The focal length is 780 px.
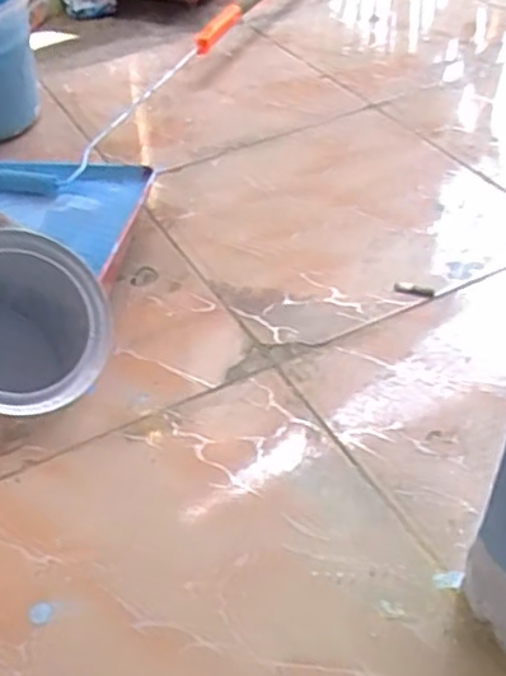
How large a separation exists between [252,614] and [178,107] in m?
0.86

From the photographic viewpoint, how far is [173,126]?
1183mm

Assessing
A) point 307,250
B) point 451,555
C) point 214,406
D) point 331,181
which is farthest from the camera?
point 331,181

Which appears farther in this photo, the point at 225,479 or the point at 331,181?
the point at 331,181

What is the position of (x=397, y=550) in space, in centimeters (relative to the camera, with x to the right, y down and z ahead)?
(11.4, 16.9, 64.1)

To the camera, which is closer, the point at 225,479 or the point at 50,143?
the point at 225,479

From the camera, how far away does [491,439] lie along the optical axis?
0.71 m

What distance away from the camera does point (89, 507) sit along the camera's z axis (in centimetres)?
67.6

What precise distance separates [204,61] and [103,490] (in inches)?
33.96

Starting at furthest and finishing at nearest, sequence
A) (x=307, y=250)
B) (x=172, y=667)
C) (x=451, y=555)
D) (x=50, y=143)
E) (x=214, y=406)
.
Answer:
(x=50, y=143), (x=307, y=250), (x=214, y=406), (x=451, y=555), (x=172, y=667)

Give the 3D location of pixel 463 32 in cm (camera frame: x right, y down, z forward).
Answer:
(37.2, -54.2, 140.8)

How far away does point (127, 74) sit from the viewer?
1.41m

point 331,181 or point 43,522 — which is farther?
point 331,181

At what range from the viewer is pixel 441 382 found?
0.78 m

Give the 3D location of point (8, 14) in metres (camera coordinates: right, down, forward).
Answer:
(-0.345, -0.456, 1.073)

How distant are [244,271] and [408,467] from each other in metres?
0.32

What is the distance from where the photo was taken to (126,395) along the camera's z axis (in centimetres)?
78.2

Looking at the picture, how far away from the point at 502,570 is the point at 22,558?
37.2cm

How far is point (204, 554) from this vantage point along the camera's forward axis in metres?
0.64

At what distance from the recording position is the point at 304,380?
78.6 centimetres

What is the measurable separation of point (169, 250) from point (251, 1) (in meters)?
0.74

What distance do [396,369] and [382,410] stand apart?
59mm

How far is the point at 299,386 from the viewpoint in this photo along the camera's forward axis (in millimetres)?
780
